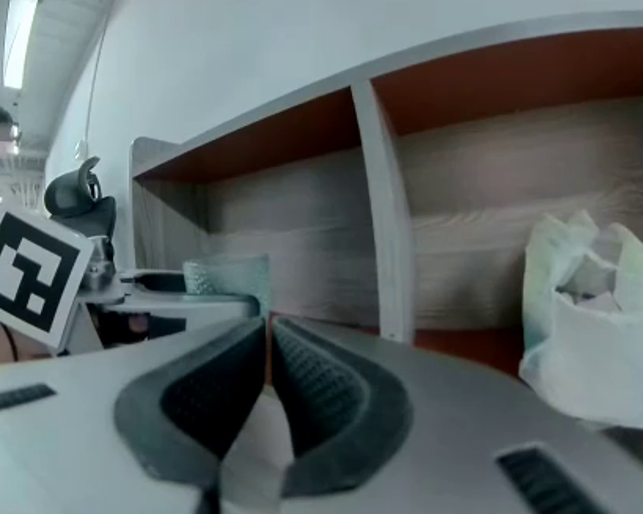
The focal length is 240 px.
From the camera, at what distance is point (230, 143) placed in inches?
7.19

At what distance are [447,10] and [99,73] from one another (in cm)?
142.5

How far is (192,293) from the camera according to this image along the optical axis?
171 mm

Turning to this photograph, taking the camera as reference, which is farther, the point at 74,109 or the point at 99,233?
the point at 74,109

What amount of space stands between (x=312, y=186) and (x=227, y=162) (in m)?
0.106

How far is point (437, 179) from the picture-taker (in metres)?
0.226

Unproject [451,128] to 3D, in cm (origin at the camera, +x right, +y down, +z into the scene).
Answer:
(13.6, -11.9, 20.8)

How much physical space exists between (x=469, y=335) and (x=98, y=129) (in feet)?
4.131

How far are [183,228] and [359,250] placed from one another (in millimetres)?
252

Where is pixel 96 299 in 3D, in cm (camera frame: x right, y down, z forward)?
(-12.4, 3.2, 10.0)

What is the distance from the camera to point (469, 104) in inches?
6.24

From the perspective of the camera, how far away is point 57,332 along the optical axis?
8.1cm

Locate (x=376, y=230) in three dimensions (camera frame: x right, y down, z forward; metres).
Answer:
(0.029, -0.014, 0.128)

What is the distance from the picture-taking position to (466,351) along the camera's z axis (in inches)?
8.37

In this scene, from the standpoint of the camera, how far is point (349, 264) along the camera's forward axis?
27.9 cm

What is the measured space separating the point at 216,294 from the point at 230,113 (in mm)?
298

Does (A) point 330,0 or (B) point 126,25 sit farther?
(B) point 126,25

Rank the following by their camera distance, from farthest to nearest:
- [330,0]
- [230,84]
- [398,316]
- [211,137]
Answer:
[230,84], [330,0], [211,137], [398,316]

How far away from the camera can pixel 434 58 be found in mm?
96

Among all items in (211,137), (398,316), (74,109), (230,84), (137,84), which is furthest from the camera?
(74,109)

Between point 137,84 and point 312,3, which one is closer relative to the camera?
point 312,3

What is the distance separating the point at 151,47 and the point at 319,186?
68.8 centimetres

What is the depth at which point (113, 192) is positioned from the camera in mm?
548
